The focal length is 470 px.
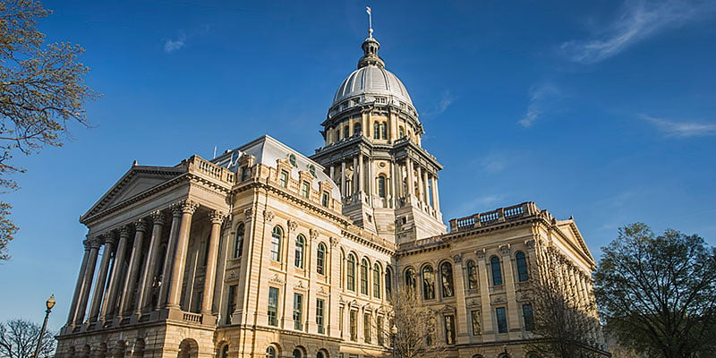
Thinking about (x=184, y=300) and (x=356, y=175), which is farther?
(x=356, y=175)

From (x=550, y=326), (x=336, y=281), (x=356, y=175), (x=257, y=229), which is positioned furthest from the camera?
(x=356, y=175)

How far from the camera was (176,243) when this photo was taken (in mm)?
32000

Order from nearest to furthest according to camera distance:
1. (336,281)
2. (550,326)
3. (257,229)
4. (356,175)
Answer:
(550,326)
(257,229)
(336,281)
(356,175)

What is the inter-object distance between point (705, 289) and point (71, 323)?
156 ft

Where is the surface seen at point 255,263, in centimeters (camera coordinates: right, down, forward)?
(-708, 585, 3275)

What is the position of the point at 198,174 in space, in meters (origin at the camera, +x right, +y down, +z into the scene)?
(-11.22, -0.28, 33.28)

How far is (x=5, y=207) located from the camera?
15570 mm

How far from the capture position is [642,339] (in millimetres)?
36500

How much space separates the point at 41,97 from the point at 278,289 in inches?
891

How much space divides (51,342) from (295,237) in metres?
59.5

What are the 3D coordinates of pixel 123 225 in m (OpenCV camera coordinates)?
(-18.43, 3.70, 37.31)

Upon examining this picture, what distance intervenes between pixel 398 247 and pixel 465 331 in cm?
1201

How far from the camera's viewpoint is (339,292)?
4022 centimetres

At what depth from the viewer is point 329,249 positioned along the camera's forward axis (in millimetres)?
39938

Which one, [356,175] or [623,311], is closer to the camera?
[623,311]

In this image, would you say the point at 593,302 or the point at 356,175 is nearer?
the point at 593,302

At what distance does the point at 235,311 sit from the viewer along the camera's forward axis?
31.3 meters

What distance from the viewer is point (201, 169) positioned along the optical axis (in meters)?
34.0

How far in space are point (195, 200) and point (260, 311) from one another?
886 cm

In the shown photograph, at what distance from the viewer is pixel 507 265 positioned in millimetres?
40094

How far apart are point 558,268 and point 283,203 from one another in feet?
78.7

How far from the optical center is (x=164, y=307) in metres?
29.9
